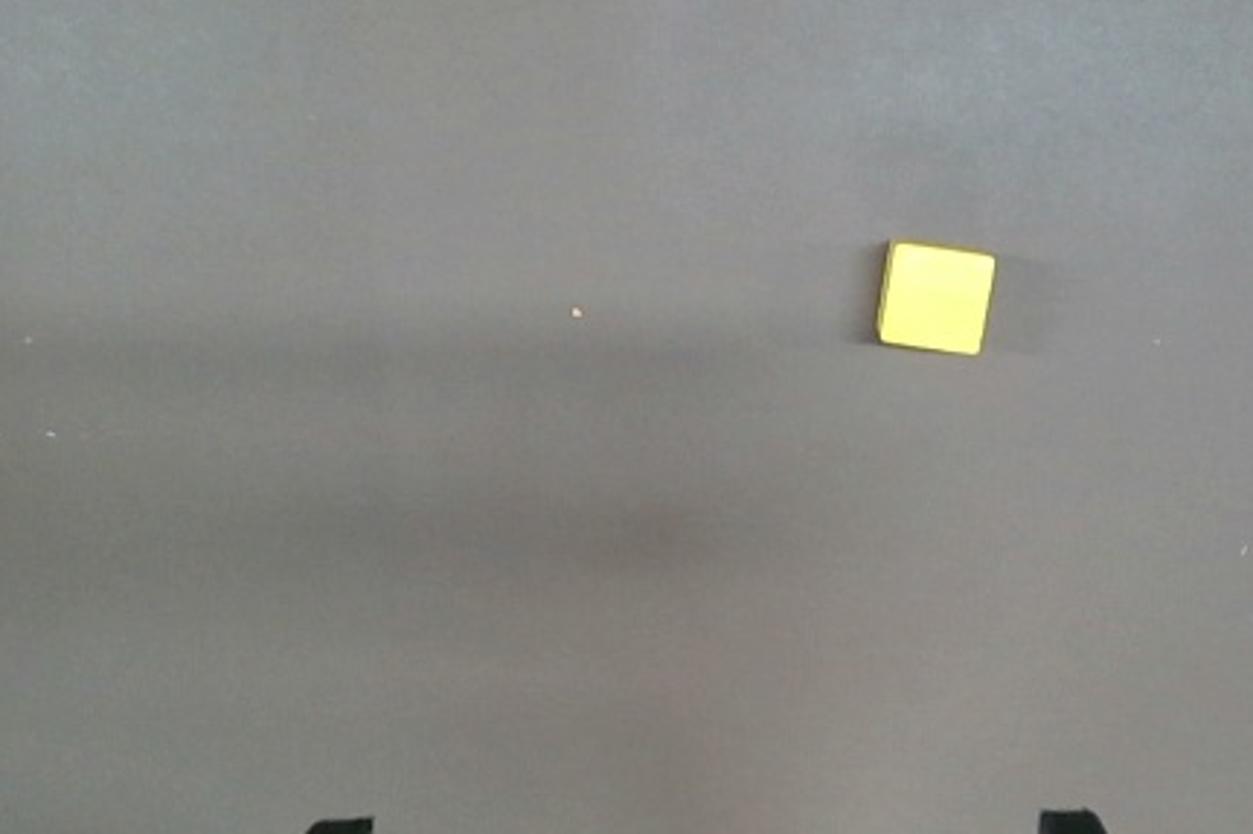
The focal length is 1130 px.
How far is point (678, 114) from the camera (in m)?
0.586
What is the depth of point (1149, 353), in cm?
60.1
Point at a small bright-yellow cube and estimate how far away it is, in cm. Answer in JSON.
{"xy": [934, 297], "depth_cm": 55.0}
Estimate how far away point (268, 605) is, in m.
0.659
